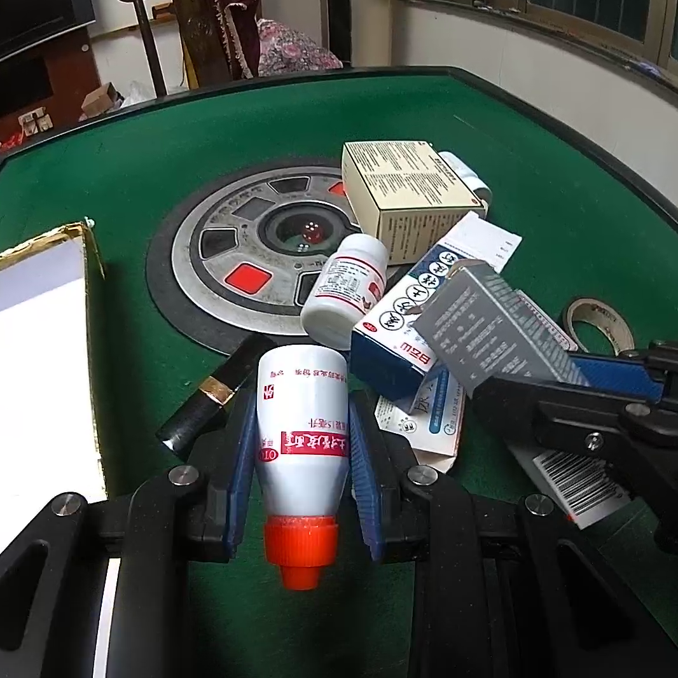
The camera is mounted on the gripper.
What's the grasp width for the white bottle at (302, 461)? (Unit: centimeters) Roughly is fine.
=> 2cm
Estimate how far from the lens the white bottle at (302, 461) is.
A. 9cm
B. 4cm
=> A
